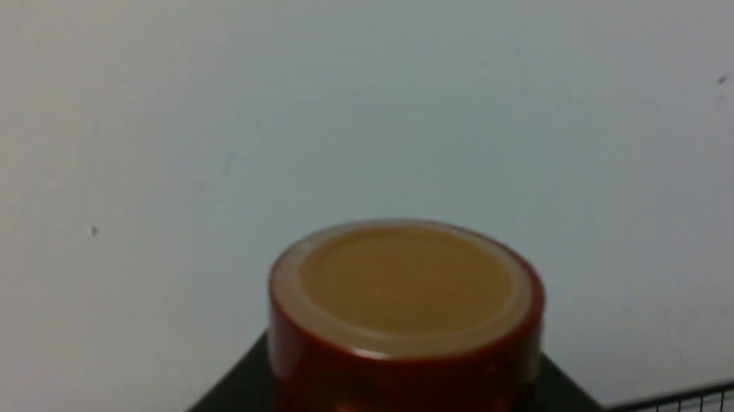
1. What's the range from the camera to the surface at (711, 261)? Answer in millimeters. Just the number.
321
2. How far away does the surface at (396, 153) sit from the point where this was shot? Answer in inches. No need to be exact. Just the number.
10
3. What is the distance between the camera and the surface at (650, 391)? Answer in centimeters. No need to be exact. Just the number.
34
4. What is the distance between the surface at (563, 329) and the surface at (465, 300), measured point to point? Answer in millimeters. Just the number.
246
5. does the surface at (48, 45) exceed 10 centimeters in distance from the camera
Yes
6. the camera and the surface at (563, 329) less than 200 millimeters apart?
No
